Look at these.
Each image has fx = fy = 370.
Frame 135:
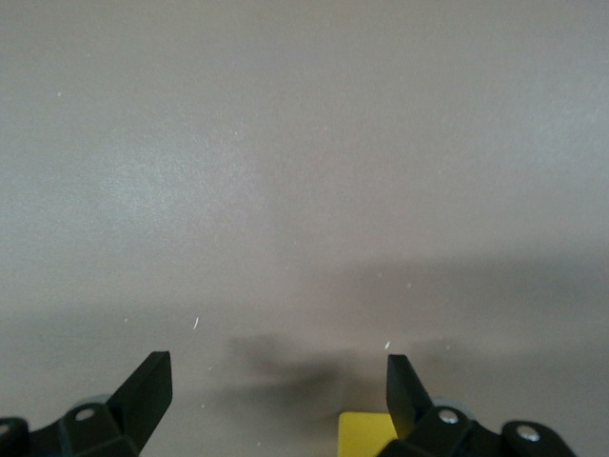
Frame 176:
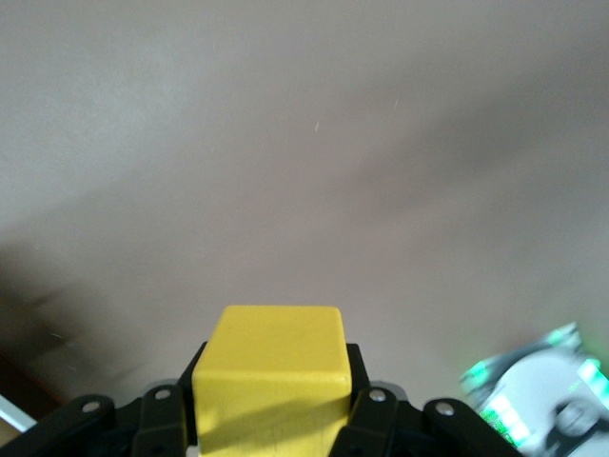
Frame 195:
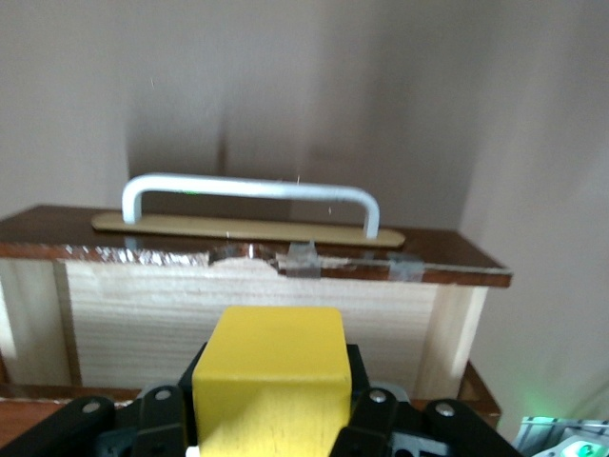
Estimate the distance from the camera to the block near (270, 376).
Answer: Approximately 114 mm.
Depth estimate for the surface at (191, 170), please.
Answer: That's 381 mm.
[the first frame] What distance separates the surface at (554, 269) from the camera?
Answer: Close to 172 mm.
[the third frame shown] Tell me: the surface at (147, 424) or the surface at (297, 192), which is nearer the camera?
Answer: The surface at (147, 424) is in front.
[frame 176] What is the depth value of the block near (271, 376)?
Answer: About 123 mm.
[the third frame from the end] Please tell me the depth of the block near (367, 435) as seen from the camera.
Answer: Its depth is about 165 mm.
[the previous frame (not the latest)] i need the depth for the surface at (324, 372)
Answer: About 124 mm.
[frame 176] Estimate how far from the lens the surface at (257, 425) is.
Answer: About 126 mm.
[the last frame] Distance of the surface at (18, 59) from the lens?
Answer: The depth is 337 mm.
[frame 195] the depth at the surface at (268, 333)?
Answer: The surface at (268, 333) sits about 137 mm away.
